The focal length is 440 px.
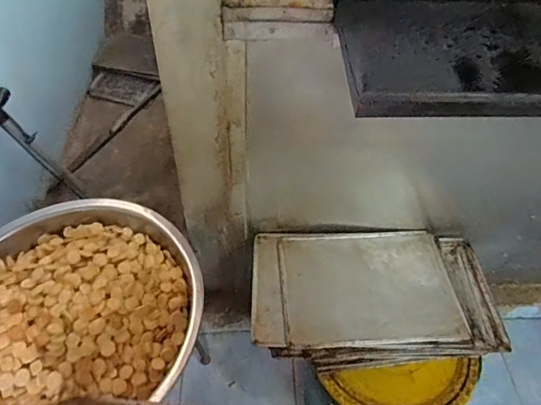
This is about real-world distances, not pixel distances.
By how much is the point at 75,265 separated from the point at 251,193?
496 millimetres

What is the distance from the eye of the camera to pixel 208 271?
4.543ft

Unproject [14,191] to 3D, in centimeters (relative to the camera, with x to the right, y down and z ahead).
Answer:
(-83.4, -3.9, 147.0)

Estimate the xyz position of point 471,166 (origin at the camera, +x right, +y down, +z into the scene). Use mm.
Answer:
(741, -135, 1596)

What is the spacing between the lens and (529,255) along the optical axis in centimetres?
169.5

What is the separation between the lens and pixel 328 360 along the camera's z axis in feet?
3.635

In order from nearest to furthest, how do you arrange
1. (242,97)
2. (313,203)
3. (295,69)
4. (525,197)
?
(242,97)
(295,69)
(313,203)
(525,197)

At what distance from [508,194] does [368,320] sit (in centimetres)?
79.8

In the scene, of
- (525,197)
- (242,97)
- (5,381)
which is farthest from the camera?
(525,197)

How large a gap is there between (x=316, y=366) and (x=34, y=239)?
2.772 feet

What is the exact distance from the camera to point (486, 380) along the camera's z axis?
1676 millimetres

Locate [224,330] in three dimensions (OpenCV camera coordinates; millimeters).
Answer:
(-169, 473, 1705)

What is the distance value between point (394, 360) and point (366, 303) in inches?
6.08

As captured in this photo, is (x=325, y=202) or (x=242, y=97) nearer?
(x=242, y=97)

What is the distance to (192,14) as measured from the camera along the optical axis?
764 millimetres

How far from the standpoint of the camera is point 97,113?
213.5 cm

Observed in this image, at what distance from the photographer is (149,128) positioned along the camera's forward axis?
5.876 ft

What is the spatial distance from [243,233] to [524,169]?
962mm

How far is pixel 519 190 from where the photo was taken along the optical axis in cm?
152.0

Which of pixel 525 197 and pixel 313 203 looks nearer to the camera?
pixel 313 203

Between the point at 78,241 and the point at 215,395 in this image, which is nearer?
the point at 78,241

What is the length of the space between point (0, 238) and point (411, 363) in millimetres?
1113

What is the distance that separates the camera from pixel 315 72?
4.010 feet
